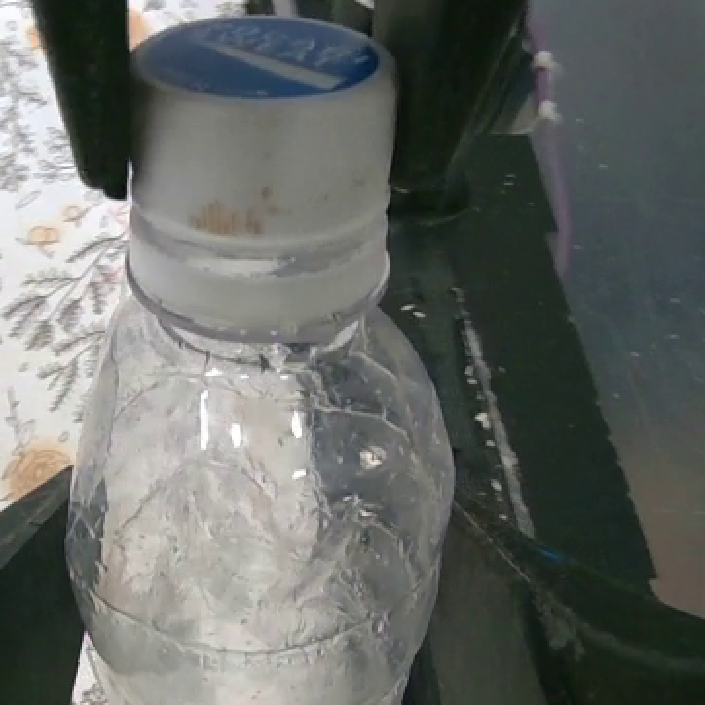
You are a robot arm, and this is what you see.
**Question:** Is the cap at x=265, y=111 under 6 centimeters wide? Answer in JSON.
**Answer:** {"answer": true}

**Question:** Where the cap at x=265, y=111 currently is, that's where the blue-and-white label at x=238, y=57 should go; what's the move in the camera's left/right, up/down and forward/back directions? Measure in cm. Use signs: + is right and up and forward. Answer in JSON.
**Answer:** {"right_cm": 0.3, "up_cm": -0.9, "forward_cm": -0.8}

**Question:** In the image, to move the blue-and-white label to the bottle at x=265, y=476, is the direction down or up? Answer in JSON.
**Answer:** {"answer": "down"}

